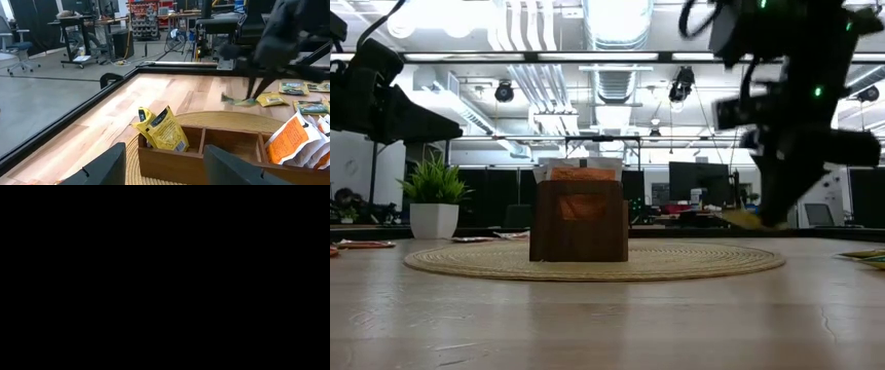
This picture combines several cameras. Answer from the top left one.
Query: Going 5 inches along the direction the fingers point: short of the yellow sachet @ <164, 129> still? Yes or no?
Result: Yes.
